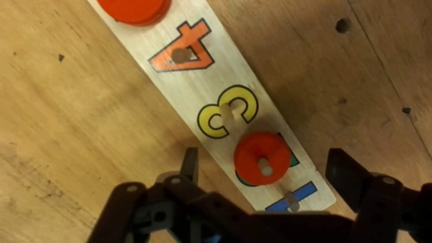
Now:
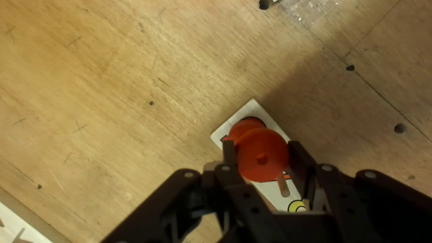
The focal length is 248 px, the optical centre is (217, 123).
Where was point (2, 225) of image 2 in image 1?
out of view
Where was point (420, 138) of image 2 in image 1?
[364, 45]
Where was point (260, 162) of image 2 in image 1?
moved
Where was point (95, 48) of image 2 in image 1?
out of view
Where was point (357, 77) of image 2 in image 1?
out of view
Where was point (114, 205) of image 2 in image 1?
out of view
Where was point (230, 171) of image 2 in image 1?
on the gripper
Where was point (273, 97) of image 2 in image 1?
out of view
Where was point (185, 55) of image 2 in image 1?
out of view
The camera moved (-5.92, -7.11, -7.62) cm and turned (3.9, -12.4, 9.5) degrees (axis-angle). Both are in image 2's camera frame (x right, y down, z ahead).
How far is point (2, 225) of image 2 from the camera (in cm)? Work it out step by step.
In image 1: out of view, so can't triangulate
Depth ≈ 28.7 cm
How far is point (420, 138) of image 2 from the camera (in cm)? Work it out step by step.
In image 1: (364, 45)
Lens distortion: small
Corrected for the turn = (364, 45) rotated by (-3.9, 12.4, -9.5) degrees = (426, 21)
Disparity in y = 21 − 138 = -117 px
Pixels from centre = 21 − 123 = -102 px
Depth = (focal length × move down − pixels from centre × move ahead) ÷ disparity = (248 × (-7.11) − (-102) × (-7.62)) ÷ (-117) = (-1763.28 − 777.24) ÷ (-117) = -2540.52 ÷ (-117) = 21.7 cm
